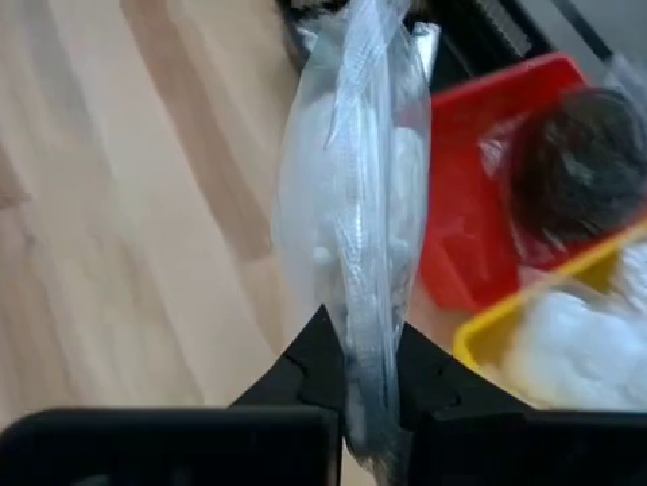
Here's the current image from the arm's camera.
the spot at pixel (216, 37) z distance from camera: 12.1 in.
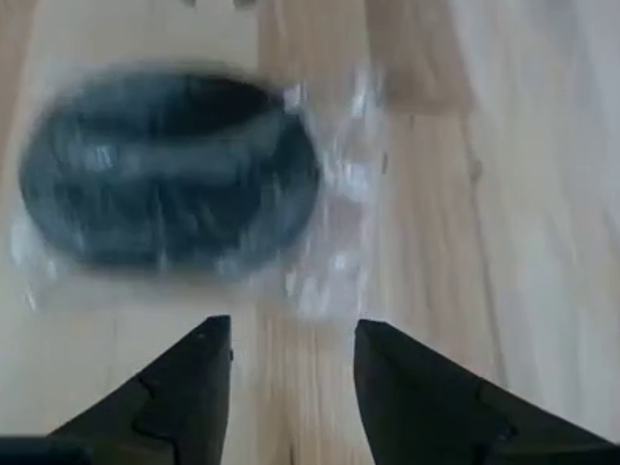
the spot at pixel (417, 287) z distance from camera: 6.7 in.
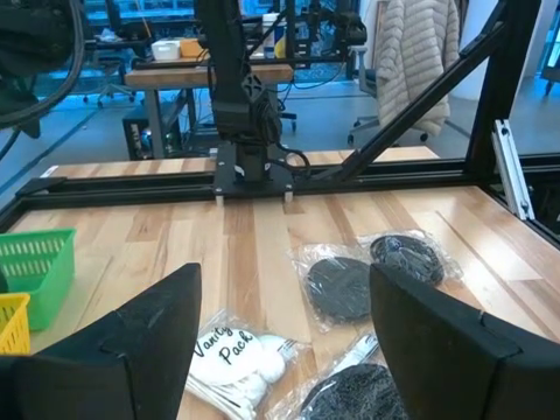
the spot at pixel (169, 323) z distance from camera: 2.9 in.
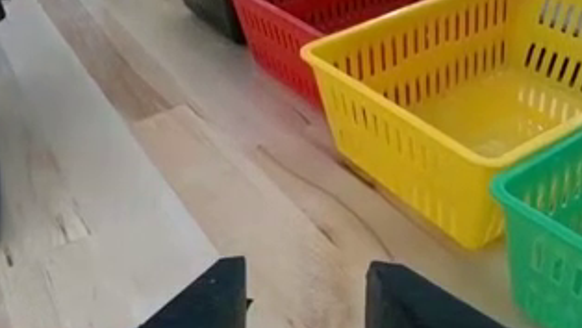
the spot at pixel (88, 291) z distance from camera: 9.6 in.
